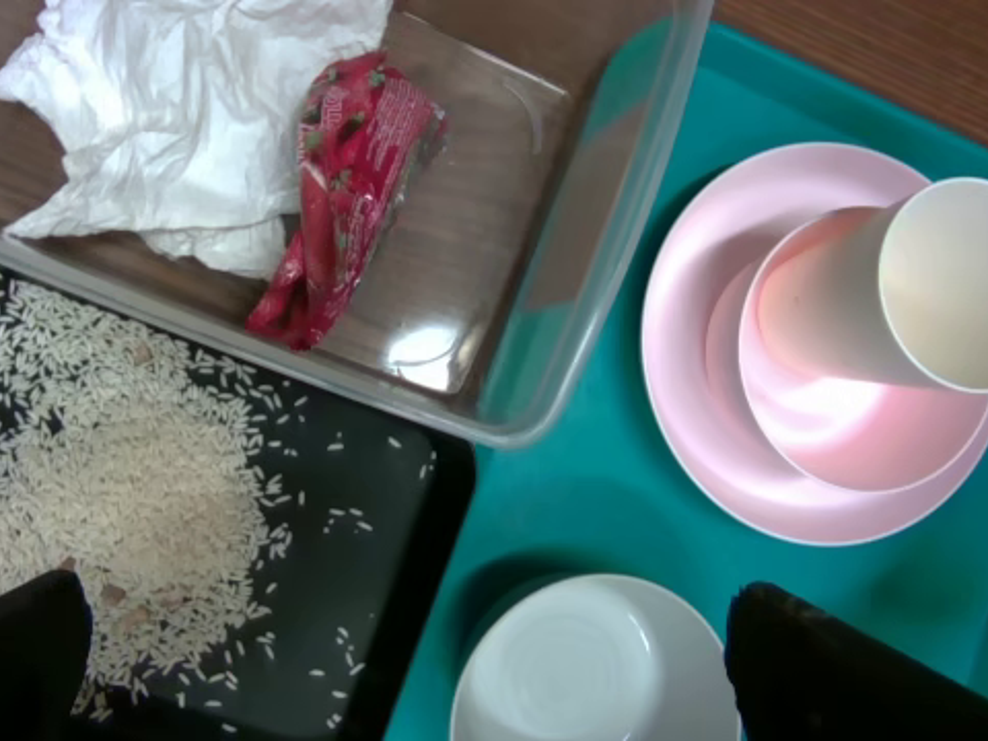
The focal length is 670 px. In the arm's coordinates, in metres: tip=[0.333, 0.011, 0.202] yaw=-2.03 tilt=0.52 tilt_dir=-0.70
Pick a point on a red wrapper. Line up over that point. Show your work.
Red wrapper: at (371, 120)
Going straight down, the gripper lands at: (345, 467)
Error right in the picture ~ 0.006 m
Error up in the picture ~ 0.139 m
Picture right, in the arm's axes = (cos(yaw), sin(yaw)) = (cos(-2.03), sin(-2.03)) = (-0.443, -0.896)
Picture up, in the arm's axes = (-sin(yaw), cos(yaw)) = (0.896, -0.443)
Move = error right * picture right + error up * picture up = 0.006 * (-0.443, -0.896) + 0.139 * (0.896, -0.443) = (0.122, -0.067) m
Target = tip + move = (0.333, 0.011) + (0.122, -0.067) = (0.455, -0.056) m
Length of the move = sqrt(0.122**2 + (-0.067)**2) = 0.139 m
Lined up to begin with (within 0.02 m)? 0.139 >= 0.02, so no
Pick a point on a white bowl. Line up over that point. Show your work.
White bowl: at (595, 667)
Going straight down, the gripper lands at: (345, 467)
Error right in the picture ~ 0.116 m
Error up in the picture ~ -0.093 m
Picture right, in the arm's axes = (cos(yaw), sin(yaw)) = (cos(-2.03), sin(-2.03)) = (-0.443, -0.896)
Picture up, in the arm's axes = (-sin(yaw), cos(yaw)) = (0.896, -0.443)
Move = error right * picture right + error up * picture up = 0.116 * (-0.443, -0.896) + (-0.093) * (0.896, -0.443) = (-0.135, -0.063) m
Target = tip + move = (0.333, 0.011) + (-0.135, -0.063) = (0.198, -0.052) m
Length of the move = sqrt((-0.135)**2 + (-0.063)**2) = 0.149 m
Lined up to begin with (within 0.02 m)? 0.149 >= 0.02, so no
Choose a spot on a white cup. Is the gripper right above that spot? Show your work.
White cup: at (919, 301)
Going straight down, the gripper lands at: (345, 467)
Error right in the picture ~ 0.223 m
Error up in the picture ~ 0.071 m
Picture right, in the arm's axes = (cos(yaw), sin(yaw)) = (cos(-2.03), sin(-2.03)) = (-0.443, -0.896)
Picture up, in the arm's axes = (-sin(yaw), cos(yaw)) = (0.896, -0.443)
Move = error right * picture right + error up * picture up = 0.223 * (-0.443, -0.896) + 0.071 * (0.896, -0.443) = (-0.035, -0.231) m
Target = tip + move = (0.333, 0.011) + (-0.035, -0.231) = (0.298, -0.220) m
Length of the move = sqrt((-0.035)**2 + (-0.231)**2) = 0.234 m
Lined up (within 0.02 m)? 0.234 >= 0.02, so no
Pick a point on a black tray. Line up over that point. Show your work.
Black tray: at (357, 579)
Going straight down, the gripper lands at: (345, 467)
Error right in the picture ~ 0.006 m
Error up in the picture ~ -0.051 m
Picture right, in the arm's axes = (cos(yaw), sin(yaw)) = (cos(-2.03), sin(-2.03)) = (-0.443, -0.896)
Picture up, in the arm's axes = (-sin(yaw), cos(yaw)) = (0.896, -0.443)
Move = error right * picture right + error up * picture up = 0.006 * (-0.443, -0.896) + (-0.051) * (0.896, -0.443) = (-0.048, 0.017) m
Target = tip + move = (0.333, 0.011) + (-0.048, 0.017) = (0.285, 0.028) m
Length of the move = sqrt((-0.048)**2 + 0.017**2) = 0.051 m
Lined up to begin with (within 0.02 m)? 0.051 >= 0.02, so no
